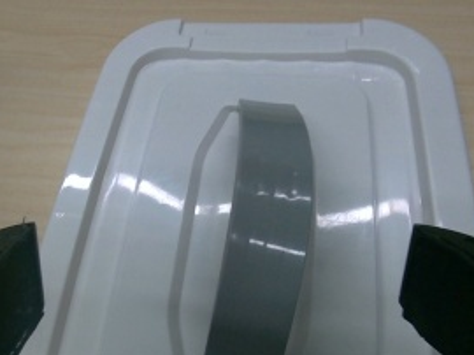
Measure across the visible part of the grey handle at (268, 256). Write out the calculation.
Real span ≈ 2.3 cm
Endpoints: (225, 250), (304, 261)
Span in the image = sqrt((304 - 225)^2 + (261 - 250)^2) = 80 px
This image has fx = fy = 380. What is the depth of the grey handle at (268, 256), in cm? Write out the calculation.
Distance = focal length * real span / span in the image = 380 * 2.3 / 80 = 10.9 cm
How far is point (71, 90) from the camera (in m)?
0.215
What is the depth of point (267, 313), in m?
0.112
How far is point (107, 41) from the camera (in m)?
0.227
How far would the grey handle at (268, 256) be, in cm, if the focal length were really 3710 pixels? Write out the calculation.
Distance = focal length * real span / span in the image = 3710 * 2.3 / 80 = 106.7 cm
